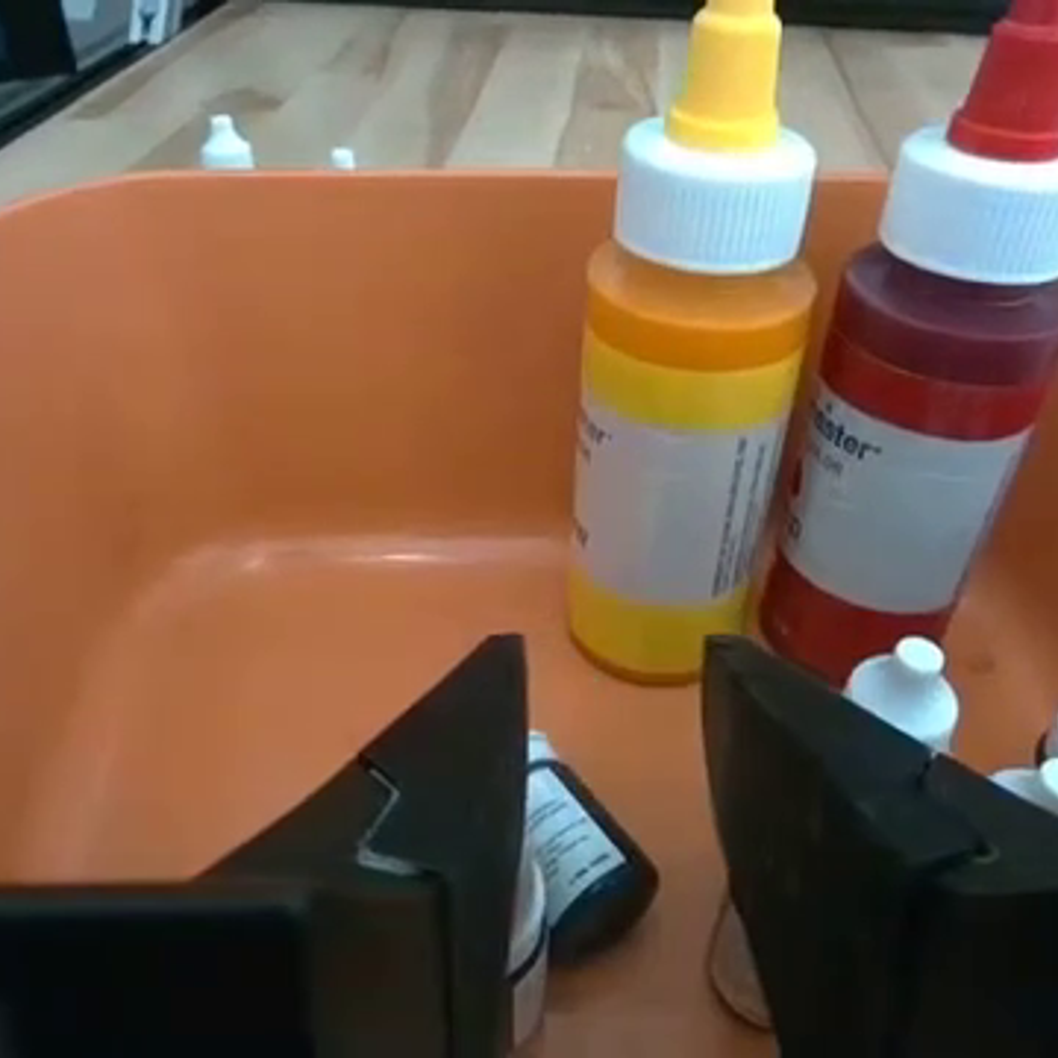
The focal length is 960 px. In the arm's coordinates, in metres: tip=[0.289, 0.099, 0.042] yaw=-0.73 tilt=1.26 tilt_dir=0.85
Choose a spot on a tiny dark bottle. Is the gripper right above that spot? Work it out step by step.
Tiny dark bottle: pixel (586, 847)
Going straight down, the gripper lands at: (627, 864)
Gap right in the picture ~ -0.006 m
Gap up in the picture ~ 0.002 m
Picture right, in the arm's axes = (cos(yaw), sin(yaw)) = (cos(-0.73), sin(-0.73)) = (0.745, -0.667)
Picture up, in the arm's axes = (-sin(yaw), cos(yaw)) = (0.667, 0.745)
Move = gap right * picture right + gap up * picture up = -0.006 * (0.745, -0.667) + 0.002 * (0.667, 0.745) = (-0.003, 0.005) m
Target = tip + move = (0.289, 0.099) + (-0.003, 0.005) = (0.286, 0.104) m
Length of the move = sqrt((-0.003)**2 + 0.005**2) = 0.006 m
Lined up (within 0.02 m)? 0.006 < 0.02, so yes
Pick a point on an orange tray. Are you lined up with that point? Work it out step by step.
Orange tray: pixel (195, 383)
Going straight down, the gripper lands at: (627, 864)
Gap right in the picture ~ -0.078 m
Gap up in the picture ~ 0.086 m
Picture right, in the arm's axes = (cos(yaw), sin(yaw)) = (cos(-0.73), sin(-0.73)) = (0.745, -0.667)
Picture up, in the arm's axes = (-sin(yaw), cos(yaw)) = (0.667, 0.745)
Move = gap right * picture right + gap up * picture up = -0.078 * (0.745, -0.667) + 0.086 * (0.667, 0.745) = (-0.001, 0.116) m
Target = tip + move = (0.289, 0.099) + (-0.001, 0.116) = (0.288, 0.215) m
Length of the move = sqrt((-0.001)**2 + 0.116**2) = 0.116 m
Lined up (within 0.02 m)? 0.116 >= 0.02, so no
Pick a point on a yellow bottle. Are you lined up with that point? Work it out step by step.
Yellow bottle: pixel (692, 412)
Going straight down, the gripper lands at: (627, 864)
Gap right in the picture ~ 0.011 m
Gap up in the picture ~ 0.046 m
Picture right, in the arm's axes = (cos(yaw), sin(yaw)) = (cos(-0.73), sin(-0.73)) = (0.745, -0.667)
Picture up, in the arm's axes = (-sin(yaw), cos(yaw)) = (0.667, 0.745)
Move = gap right * picture right + gap up * picture up = 0.011 * (0.745, -0.667) + 0.046 * (0.667, 0.745) = (0.039, 0.027) m
Target = tip + move = (0.289, 0.099) + (0.039, 0.027) = (0.328, 0.126) m
Length of the move = sqrt(0.039**2 + 0.027**2) = 0.047 m
Lined up (within 0.02 m)? 0.047 >= 0.02, so no
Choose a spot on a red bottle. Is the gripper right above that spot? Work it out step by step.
Red bottle: pixel (933, 412)
Going straight down, the gripper lands at: (627, 864)
Gap right in the picture ~ 0.047 m
Gap up in the picture ~ 0.047 m
Picture right, in the arm's axes = (cos(yaw), sin(yaw)) = (cos(-0.73), sin(-0.73)) = (0.745, -0.667)
Picture up, in the arm's axes = (-sin(yaw), cos(yaw)) = (0.667, 0.745)
Move = gap right * picture right + gap up * picture up = 0.047 * (0.745, -0.667) + 0.047 * (0.667, 0.745) = (0.066, 0.004) m
Target = tip + move = (0.289, 0.099) + (0.066, 0.004) = (0.355, 0.103) m
Length of the move = sqrt(0.066**2 + 0.004**2) = 0.066 m
Lined up (within 0.02 m)? 0.066 >= 0.02, so no
